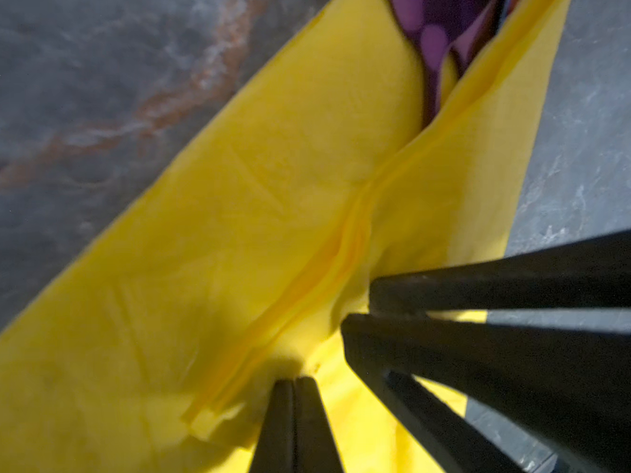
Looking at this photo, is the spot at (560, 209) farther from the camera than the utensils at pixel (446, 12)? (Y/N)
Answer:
Y
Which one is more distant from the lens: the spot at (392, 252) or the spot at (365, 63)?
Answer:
The spot at (392, 252)
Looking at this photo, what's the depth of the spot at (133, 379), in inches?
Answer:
2.7 inches
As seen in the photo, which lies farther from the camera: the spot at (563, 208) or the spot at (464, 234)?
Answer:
The spot at (563, 208)
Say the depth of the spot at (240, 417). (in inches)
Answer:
3.4 inches
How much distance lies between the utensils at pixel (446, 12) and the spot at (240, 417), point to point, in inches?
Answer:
4.4 inches
